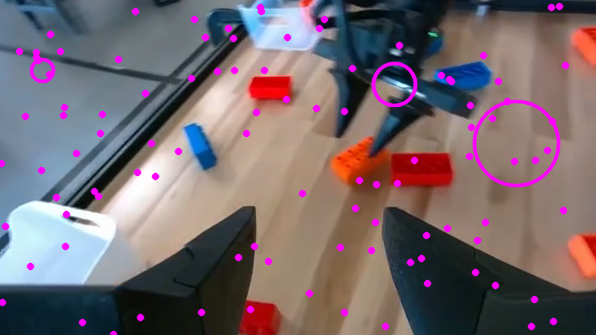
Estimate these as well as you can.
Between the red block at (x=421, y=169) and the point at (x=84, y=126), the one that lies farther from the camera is the point at (x=84, y=126).
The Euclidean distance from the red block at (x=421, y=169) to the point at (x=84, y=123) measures 2325 mm.
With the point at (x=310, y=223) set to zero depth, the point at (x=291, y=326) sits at -64 mm.
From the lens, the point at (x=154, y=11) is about 3051 mm away.
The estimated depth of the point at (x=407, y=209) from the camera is 363 mm.
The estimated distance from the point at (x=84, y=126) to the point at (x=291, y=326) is 2279 mm.
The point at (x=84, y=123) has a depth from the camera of 2097 mm.
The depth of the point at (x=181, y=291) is 56 mm.
